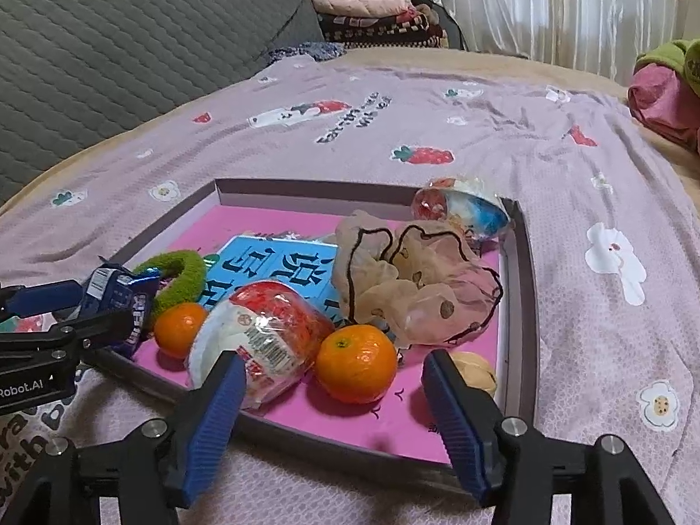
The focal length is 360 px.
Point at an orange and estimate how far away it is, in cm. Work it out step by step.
Position in the image: (356, 363)
Endpoints: (339, 401), (373, 326)
Size in pixels = sqrt((373 - 339)**2 + (401 - 326)**2) = 82 px
Physical size ~ 3.8 cm
Depth = focal length * physical size / size in pixels = 360 * 3.8 / 82 = 16.7 cm
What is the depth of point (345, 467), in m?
0.134
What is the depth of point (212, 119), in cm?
62.2
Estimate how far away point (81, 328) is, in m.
0.143
